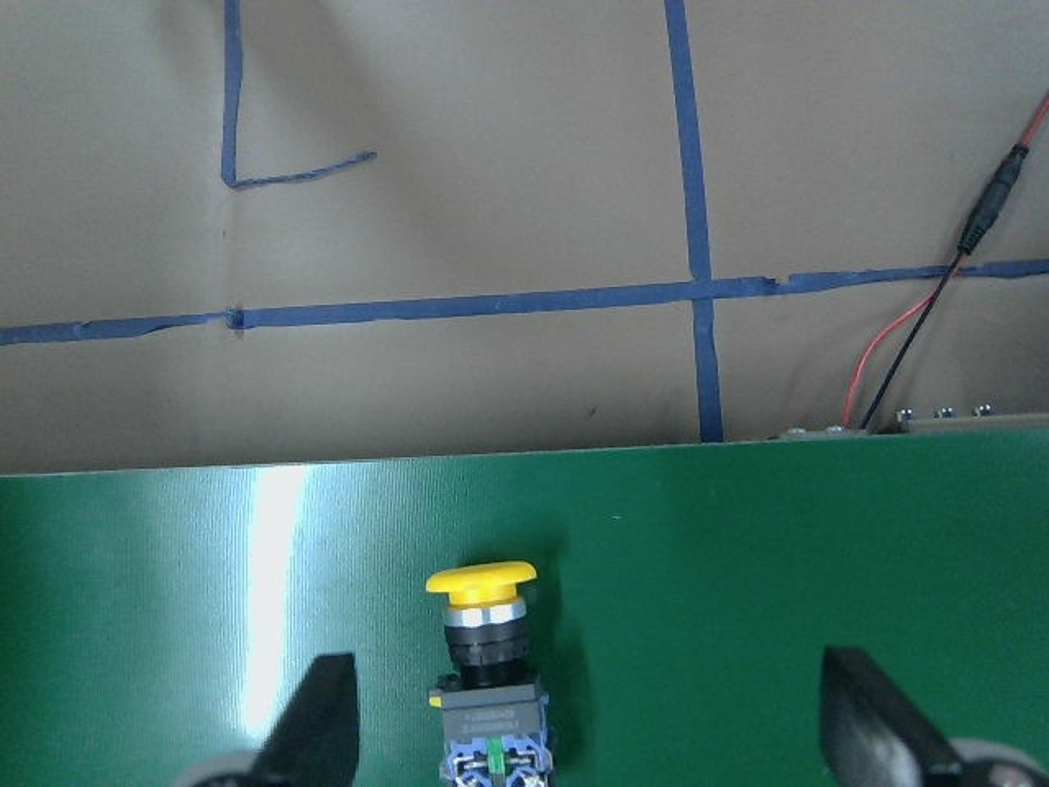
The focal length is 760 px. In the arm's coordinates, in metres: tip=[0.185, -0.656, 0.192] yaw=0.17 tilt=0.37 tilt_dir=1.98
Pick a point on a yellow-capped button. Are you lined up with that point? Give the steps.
Yellow-capped button: at (489, 582)
Going straight down, the gripper lands at: (594, 634)
Offset right in the picture ≈ -0.035 m
Offset up in the picture ≈ 0.019 m
Picture right, in the arm's axes = (cos(yaw), sin(yaw)) = (cos(0.17), sin(0.17)) = (0.986, 0.169)
Picture up, in the arm's axes = (-sin(yaw), cos(yaw)) = (-0.169, 0.986)
Move = offset right * picture right + offset up * picture up = -0.035 * (0.986, 0.169) + 0.019 * (-0.169, 0.986) = (-0.038, 0.013) m
New position = tip + move = (0.185, -0.656) + (-0.038, 0.013) = (0.147, -0.643) m
Length of the move = sqrt((-0.038)^2 + 0.013^2) = 0.040 m
Lined up (within 0.02 m)? 0.040 >= 0.02, so no
